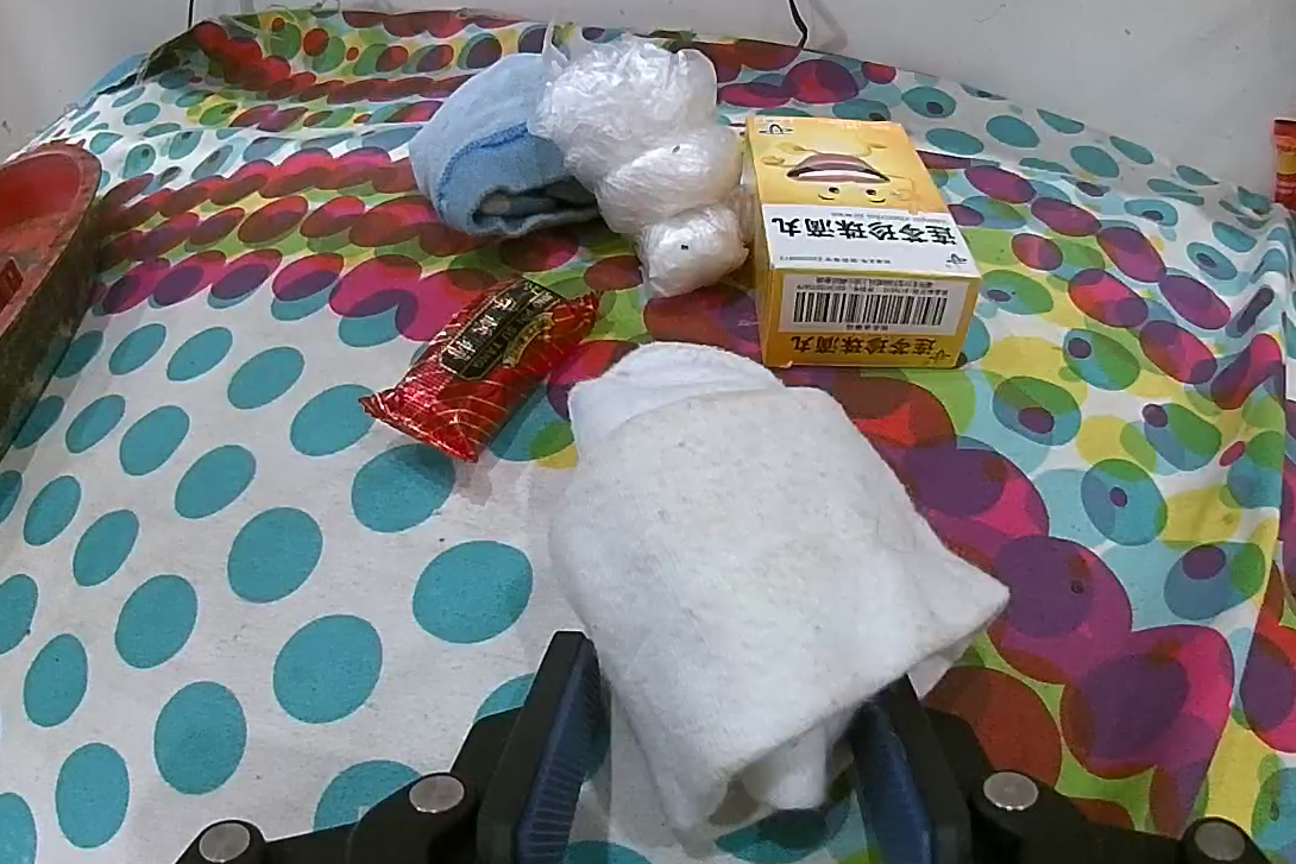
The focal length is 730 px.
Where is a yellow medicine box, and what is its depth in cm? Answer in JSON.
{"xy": [856, 245], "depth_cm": 16.3}
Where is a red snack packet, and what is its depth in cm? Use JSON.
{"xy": [479, 364], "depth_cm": 15.5}
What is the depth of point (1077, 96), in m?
0.28
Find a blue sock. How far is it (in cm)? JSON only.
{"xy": [492, 162], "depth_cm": 18.6}
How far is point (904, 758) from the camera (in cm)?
8.2
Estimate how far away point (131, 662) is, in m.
0.12
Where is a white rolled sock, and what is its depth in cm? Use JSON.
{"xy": [753, 554], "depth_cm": 9.4}
